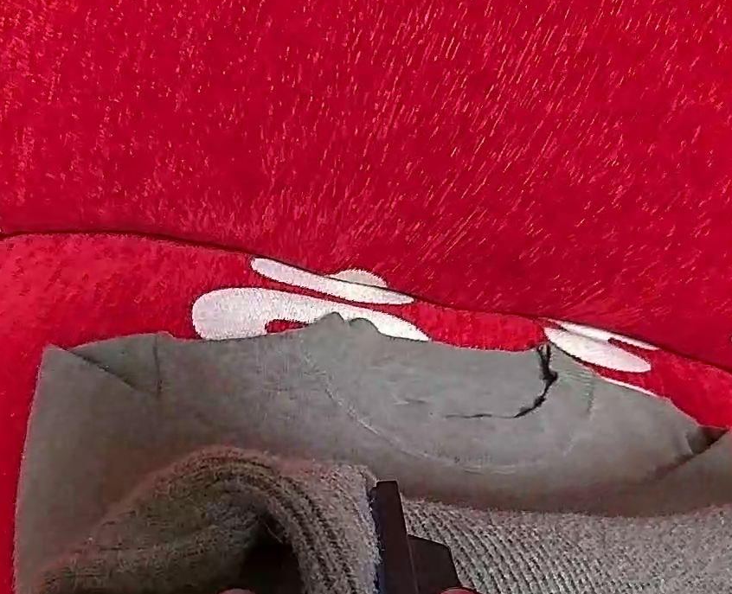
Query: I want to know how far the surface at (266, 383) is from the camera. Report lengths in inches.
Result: about 9.6 in
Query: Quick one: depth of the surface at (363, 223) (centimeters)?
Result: about 28.1 cm
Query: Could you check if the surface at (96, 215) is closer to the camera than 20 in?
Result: yep
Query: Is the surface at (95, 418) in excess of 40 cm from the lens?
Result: nope
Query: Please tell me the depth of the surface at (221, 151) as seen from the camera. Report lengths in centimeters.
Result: about 24.7 cm
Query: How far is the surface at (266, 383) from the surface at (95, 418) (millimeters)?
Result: about 83 mm
